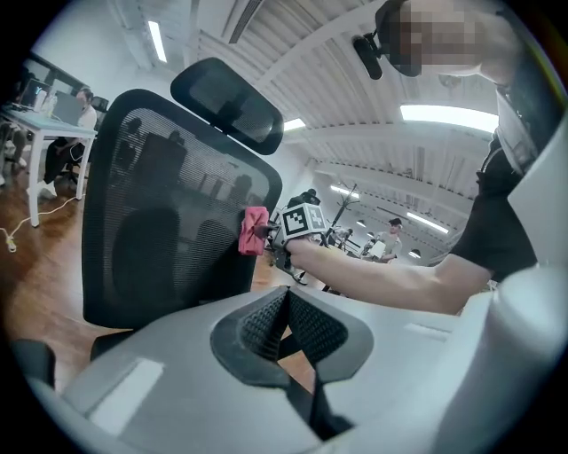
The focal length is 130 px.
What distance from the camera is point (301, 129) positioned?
310.0 centimetres

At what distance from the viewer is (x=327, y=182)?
4.56 meters

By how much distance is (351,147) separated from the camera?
8.866ft

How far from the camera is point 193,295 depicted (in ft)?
0.87

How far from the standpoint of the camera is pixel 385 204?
388.8cm

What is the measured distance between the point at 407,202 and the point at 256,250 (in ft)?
15.39

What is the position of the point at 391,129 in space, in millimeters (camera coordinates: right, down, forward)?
(1560, -1419, 1427)

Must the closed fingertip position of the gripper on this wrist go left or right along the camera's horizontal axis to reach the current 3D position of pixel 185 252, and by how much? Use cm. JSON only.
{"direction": "left", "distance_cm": 22.9}

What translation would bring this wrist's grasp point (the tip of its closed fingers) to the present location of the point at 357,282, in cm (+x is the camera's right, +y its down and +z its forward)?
(12.3, 5.4, 11.0)

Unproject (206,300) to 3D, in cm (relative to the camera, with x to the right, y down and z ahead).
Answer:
(-20.8, 19.7, 29.1)

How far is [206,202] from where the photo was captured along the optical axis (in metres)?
0.28

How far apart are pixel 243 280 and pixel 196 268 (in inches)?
5.80

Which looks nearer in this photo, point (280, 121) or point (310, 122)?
point (280, 121)

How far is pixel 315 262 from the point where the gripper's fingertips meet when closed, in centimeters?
16.2

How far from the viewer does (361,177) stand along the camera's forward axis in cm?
316.4

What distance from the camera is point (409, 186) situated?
2.24 meters

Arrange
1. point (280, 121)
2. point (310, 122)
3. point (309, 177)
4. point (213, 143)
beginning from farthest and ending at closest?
point (309, 177) → point (310, 122) → point (280, 121) → point (213, 143)

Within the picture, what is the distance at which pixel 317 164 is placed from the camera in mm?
4435

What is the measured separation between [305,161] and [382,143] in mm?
2719

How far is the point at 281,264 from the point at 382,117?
2531 mm

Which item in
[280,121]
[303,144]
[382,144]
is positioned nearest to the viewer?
[280,121]

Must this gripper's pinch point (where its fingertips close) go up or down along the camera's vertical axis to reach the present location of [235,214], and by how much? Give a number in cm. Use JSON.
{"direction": "up", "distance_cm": 8.1}

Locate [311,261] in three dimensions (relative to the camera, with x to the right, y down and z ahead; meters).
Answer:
(0.050, 0.075, 0.266)

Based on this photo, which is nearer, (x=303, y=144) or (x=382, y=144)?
(x=382, y=144)

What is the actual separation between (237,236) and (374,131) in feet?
8.27

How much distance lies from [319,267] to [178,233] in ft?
0.99
